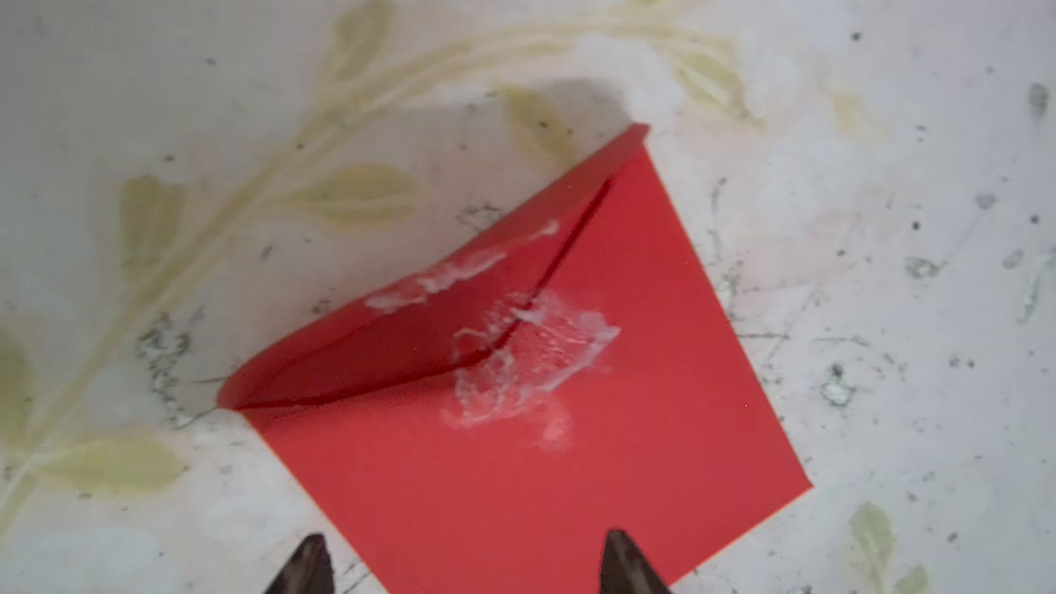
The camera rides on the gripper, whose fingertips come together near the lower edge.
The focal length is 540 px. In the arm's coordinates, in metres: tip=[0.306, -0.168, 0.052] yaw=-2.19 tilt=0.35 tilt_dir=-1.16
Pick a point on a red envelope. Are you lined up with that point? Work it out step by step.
Red envelope: at (524, 426)
Spot straight below the gripper: (438, 454)
Gap right in the image ≈ 0.022 m
Gap up in the image ≈ 0.006 m
Image right, in the arm's axes = (cos(yaw), sin(yaw)) = (cos(-2.19), sin(-2.19)) = (-0.580, -0.814)
Image up, in the arm's axes = (-sin(yaw), cos(yaw)) = (0.814, -0.580)
Move = gap right × image right + gap up × image up = 0.022 × (-0.580, -0.814) + 0.006 × (0.814, -0.580) = (-0.008, -0.021) m
Target = tip + move = (0.306, -0.168) + (-0.008, -0.021) = (0.298, -0.189) m
Length of the move = √((-0.008)² + (-0.021)²) = 0.022 m
Lined up (within 0.02 m)? 0.022 ≥ 0.02, so no
